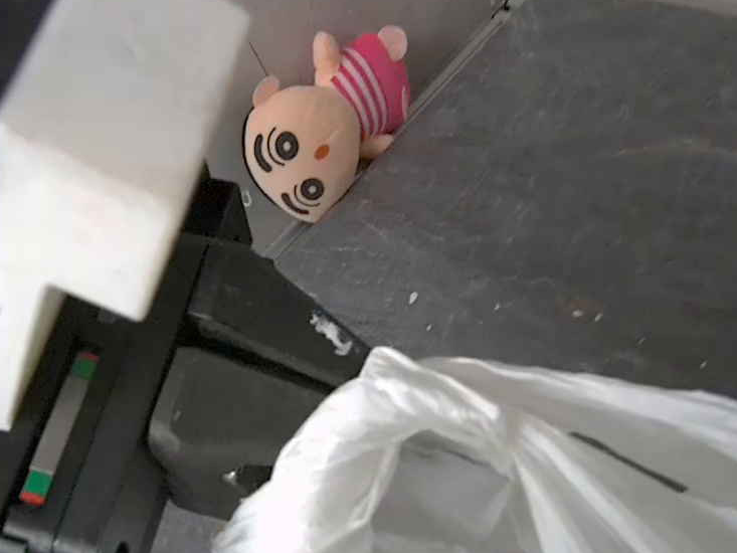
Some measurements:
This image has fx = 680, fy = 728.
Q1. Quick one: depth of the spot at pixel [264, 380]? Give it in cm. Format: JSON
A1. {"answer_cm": 13.6}

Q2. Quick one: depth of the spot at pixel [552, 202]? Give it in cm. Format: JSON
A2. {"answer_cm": 55.3}

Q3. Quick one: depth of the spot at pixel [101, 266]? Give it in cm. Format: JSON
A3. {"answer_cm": 7.9}

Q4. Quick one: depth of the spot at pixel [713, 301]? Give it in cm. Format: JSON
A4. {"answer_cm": 45.1}

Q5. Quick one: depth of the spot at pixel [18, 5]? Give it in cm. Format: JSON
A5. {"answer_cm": 6.9}

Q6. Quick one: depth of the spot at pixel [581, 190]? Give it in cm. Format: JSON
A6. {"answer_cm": 54.9}

